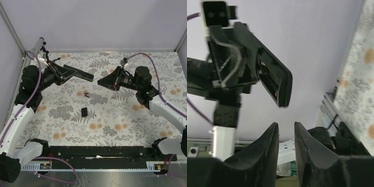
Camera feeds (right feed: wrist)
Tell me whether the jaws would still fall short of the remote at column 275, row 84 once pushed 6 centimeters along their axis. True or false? false
